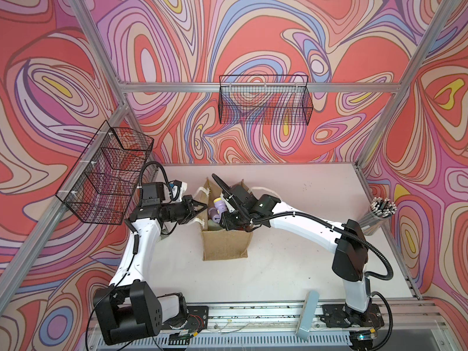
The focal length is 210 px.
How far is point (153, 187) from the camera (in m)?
0.63
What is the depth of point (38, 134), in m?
0.57
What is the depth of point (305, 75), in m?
0.90
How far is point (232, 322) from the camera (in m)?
0.74
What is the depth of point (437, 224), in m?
0.75
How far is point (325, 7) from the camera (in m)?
0.74
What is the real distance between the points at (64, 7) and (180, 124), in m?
0.53
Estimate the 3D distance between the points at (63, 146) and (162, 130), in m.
0.48
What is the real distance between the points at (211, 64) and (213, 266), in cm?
81.8
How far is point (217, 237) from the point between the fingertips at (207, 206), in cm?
12.1
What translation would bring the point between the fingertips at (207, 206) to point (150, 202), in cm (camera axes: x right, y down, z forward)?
-13.7, -2.8, -15.7
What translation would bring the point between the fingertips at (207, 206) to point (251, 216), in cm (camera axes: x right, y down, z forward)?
15.7, 0.7, -19.5
